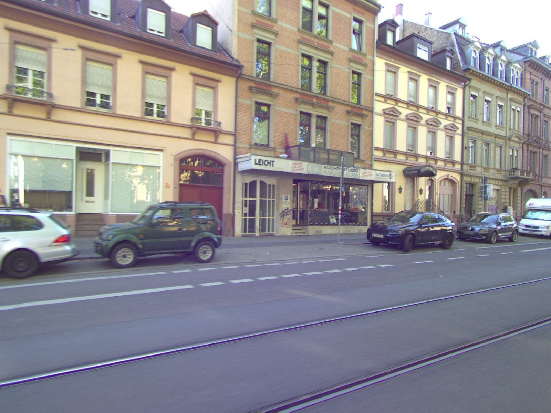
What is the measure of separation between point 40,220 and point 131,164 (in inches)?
293

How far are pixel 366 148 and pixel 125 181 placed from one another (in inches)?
611

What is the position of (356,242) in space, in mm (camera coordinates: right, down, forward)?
(3820, 1606, 16105)

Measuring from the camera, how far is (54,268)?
7923mm

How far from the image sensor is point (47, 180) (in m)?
12.9

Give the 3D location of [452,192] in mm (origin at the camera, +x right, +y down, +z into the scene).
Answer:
(14890, -1101, 29263)

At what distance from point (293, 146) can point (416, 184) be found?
11702 mm

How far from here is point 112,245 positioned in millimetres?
8554

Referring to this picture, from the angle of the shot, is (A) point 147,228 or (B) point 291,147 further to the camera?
(B) point 291,147

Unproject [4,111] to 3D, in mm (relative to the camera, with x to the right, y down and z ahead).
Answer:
(-9867, -3339, 11984)

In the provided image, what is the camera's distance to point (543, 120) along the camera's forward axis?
128 ft

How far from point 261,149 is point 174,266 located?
10.6 m

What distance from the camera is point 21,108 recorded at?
40.5 ft

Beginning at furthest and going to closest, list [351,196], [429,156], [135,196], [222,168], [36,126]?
[429,156]
[351,196]
[222,168]
[135,196]
[36,126]

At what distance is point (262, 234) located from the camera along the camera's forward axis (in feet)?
57.5

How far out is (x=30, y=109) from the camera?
1250 centimetres

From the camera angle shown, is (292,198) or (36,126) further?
(292,198)

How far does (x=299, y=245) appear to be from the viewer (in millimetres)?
13611

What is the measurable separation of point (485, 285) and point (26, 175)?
1497cm

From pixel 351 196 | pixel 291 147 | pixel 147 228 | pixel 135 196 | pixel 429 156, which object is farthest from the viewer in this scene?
pixel 429 156

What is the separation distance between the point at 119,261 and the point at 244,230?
9.96 metres

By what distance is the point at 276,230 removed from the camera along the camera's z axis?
19.0 metres

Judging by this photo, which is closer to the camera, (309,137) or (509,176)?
(309,137)
